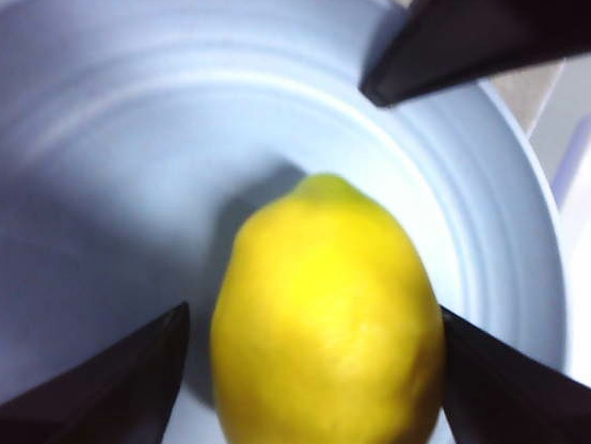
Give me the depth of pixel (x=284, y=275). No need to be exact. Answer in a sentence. I'd estimate 10 centimeters.
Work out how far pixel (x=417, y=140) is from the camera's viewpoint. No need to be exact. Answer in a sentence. The depth is 17 centimeters.
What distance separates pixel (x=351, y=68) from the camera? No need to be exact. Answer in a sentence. It's about 16 centimeters away.
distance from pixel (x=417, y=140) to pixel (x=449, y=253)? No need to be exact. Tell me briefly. Looks like 4 centimeters.
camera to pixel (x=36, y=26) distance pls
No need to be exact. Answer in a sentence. The camera is 12 centimeters from pixel (x=36, y=26).
